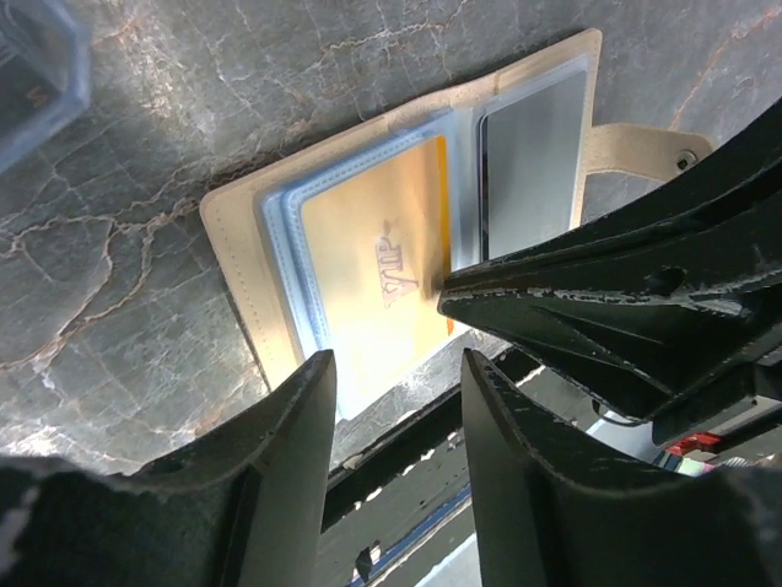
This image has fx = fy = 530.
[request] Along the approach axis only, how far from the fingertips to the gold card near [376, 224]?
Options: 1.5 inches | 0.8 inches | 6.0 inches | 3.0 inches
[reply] 1.5 inches
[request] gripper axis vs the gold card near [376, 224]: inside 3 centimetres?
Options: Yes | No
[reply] Yes
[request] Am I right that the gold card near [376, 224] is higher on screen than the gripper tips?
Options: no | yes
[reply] yes
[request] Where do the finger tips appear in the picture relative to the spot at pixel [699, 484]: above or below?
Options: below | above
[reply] above
